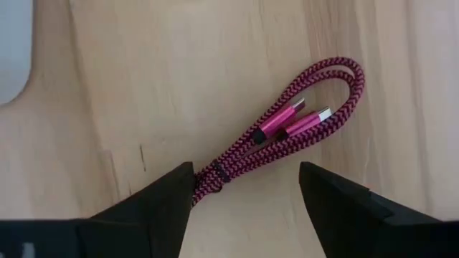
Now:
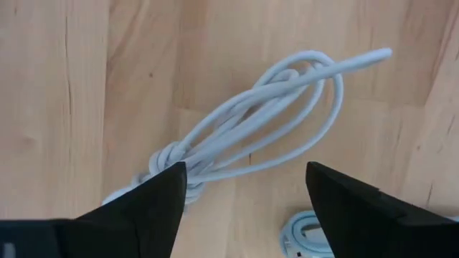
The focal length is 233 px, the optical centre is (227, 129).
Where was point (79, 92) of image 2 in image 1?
out of view
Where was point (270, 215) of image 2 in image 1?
out of view
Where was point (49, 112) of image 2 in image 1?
out of view
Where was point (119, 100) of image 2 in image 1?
out of view
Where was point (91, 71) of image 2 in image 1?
out of view
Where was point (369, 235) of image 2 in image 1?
on the gripper
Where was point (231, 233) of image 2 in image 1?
out of view
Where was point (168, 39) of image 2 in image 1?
out of view
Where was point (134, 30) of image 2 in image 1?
out of view
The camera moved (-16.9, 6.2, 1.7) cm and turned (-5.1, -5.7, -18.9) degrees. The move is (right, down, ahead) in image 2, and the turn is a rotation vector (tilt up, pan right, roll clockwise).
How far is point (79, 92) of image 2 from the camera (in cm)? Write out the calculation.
Same point in image 1: out of view, so can't triangulate
Depth by eye ≈ 16.0 cm
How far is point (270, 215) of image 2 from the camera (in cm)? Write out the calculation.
Same point in image 1: out of view, so can't triangulate
Depth by eye ≈ 14.1 cm
